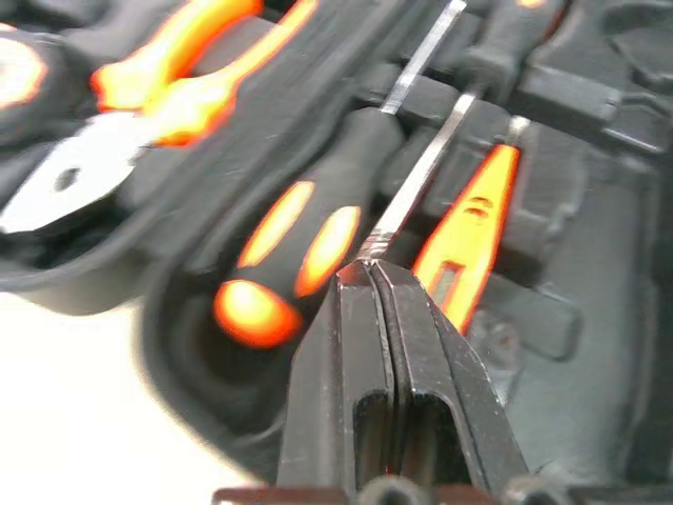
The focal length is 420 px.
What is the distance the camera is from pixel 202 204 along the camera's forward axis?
0.113m

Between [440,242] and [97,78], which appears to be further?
[97,78]

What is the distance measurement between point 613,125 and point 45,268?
7.50 inches

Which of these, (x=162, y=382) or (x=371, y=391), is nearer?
(x=371, y=391)

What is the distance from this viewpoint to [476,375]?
0.067 metres

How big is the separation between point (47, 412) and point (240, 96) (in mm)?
106

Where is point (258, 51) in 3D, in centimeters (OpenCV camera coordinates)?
(-2.8, -7.2, 14.8)

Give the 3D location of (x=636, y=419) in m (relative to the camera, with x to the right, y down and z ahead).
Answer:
(0.076, 0.042, 0.104)

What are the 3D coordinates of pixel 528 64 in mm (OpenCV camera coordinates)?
(72, -71, 156)

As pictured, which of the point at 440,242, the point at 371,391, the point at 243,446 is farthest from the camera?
the point at 440,242

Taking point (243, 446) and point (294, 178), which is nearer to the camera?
point (243, 446)

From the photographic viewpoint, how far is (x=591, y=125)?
153 millimetres

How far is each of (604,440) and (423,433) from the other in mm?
71

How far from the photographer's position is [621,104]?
15.5 centimetres

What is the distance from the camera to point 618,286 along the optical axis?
127 mm

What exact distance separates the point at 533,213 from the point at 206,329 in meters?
0.096

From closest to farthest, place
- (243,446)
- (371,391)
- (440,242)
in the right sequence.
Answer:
1. (371,391)
2. (243,446)
3. (440,242)

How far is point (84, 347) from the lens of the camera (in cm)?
11.2

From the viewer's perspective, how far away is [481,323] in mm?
105

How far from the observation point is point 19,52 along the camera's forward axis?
0.465 feet

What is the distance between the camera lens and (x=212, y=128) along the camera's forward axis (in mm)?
128

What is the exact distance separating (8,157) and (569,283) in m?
0.176

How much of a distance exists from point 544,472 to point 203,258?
0.101m
